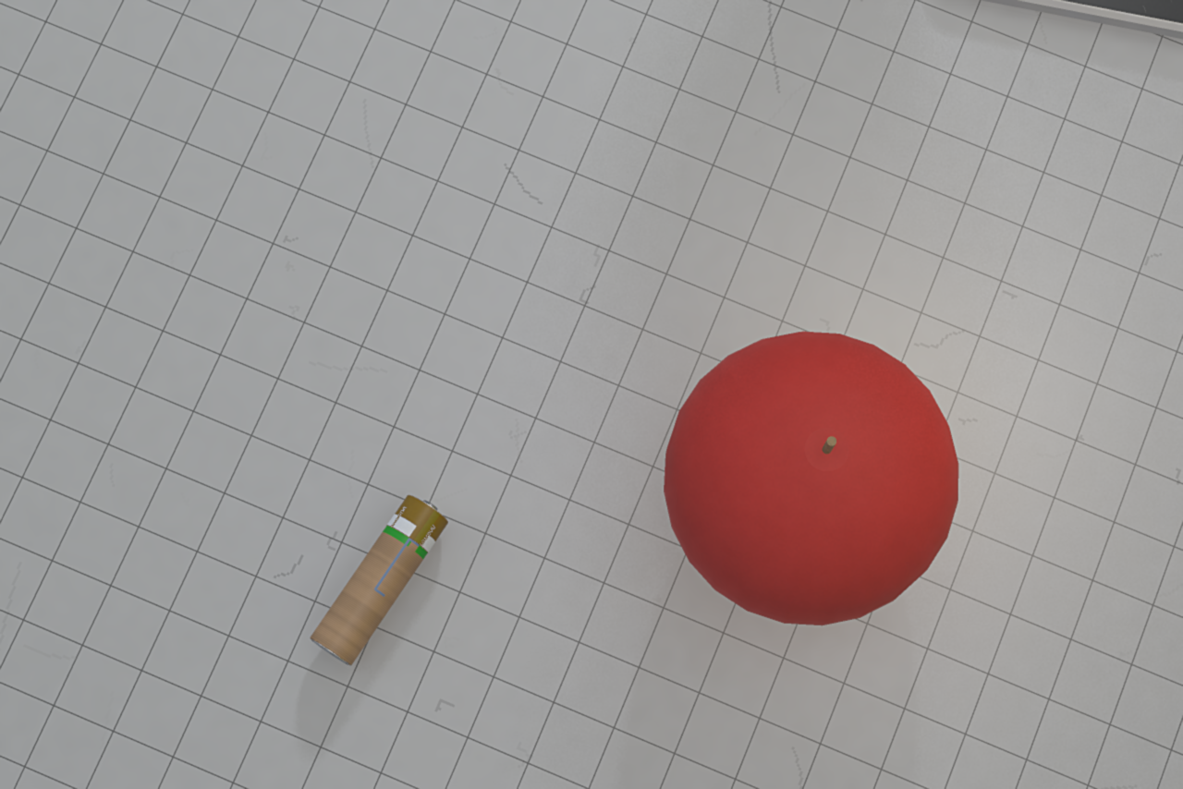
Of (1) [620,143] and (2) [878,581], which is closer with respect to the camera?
(2) [878,581]

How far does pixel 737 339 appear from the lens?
669mm

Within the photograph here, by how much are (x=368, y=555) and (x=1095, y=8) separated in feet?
0.909

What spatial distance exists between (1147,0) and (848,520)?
21.3cm

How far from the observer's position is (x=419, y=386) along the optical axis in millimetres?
664

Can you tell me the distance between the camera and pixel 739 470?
589mm

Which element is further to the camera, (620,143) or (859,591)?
(620,143)

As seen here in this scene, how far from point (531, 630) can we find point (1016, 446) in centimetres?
15.3

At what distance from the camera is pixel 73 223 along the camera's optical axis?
673 mm

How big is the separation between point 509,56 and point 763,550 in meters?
0.189

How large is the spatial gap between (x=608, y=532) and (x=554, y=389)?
0.046 metres

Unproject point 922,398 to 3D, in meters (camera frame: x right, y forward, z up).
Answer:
(0.089, 0.603, -0.001)

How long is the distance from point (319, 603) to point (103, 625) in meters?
0.062

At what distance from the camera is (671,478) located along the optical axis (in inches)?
24.01

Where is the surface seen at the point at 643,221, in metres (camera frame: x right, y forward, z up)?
(0.016, 0.677, 0.052)

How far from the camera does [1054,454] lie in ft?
2.174

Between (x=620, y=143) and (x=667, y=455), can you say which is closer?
(x=667, y=455)

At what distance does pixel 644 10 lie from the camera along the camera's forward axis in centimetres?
69.3

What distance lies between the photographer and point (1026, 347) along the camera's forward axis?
670mm

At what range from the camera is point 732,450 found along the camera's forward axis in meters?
0.590

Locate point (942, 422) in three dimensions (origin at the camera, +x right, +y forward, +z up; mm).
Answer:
(95, 606, -8)
